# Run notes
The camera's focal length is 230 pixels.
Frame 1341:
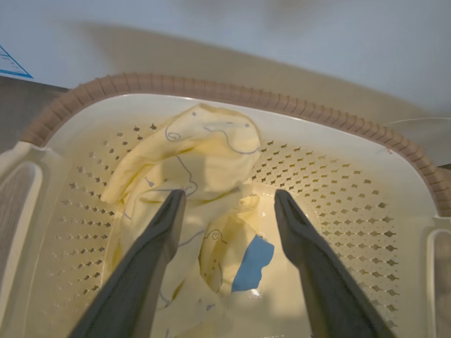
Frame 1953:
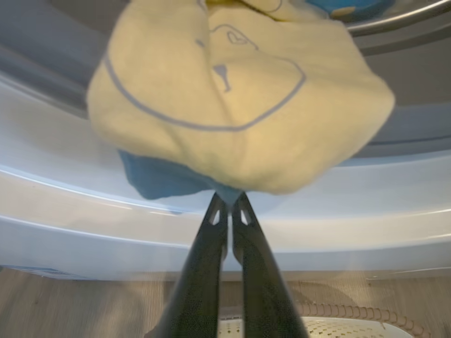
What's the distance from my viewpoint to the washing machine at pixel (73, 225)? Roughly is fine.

It's about 135 mm away.

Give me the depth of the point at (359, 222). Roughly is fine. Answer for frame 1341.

About 203 mm from the camera.

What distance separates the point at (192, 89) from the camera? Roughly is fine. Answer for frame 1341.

The point at (192, 89) sits about 149 mm away.

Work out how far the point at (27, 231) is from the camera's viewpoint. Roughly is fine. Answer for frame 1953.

Around 135 mm.

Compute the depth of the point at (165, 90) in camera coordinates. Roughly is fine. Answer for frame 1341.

It's about 148 mm away.

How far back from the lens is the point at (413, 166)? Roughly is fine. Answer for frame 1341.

Approximately 158 mm.

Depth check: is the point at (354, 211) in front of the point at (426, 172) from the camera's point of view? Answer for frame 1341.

Nope

